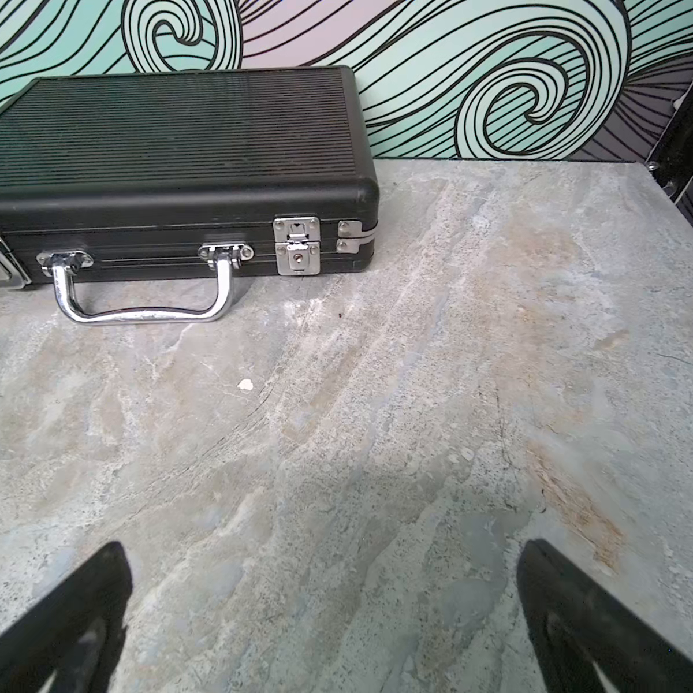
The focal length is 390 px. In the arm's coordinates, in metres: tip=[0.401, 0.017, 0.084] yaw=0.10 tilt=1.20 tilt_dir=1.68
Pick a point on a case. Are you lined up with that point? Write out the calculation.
Case: at (164, 174)
Going straight down, the gripper lands at: (318, 624)
Gap right in the image ~ -0.098 m
Gap up in the image ~ 0.212 m
Image right, in the arm's axes = (cos(yaw), sin(yaw)) = (cos(0.10), sin(0.10)) = (0.995, 0.100)
Image up, in the arm's axes = (-sin(yaw), cos(yaw)) = (-0.100, 0.995)
Move = gap right * image right + gap up * image up = -0.098 * (0.995, 0.100) + 0.212 * (-0.100, 0.995) = (-0.119, 0.201) m
New position = tip + move = (0.401, 0.017) + (-0.119, 0.201) = (0.282, 0.218) m
Distance to move = sqrt((-0.119)**2 + 0.201**2) = 0.234 m
Lined up (within 0.02 m)? 0.234 >= 0.02, so no
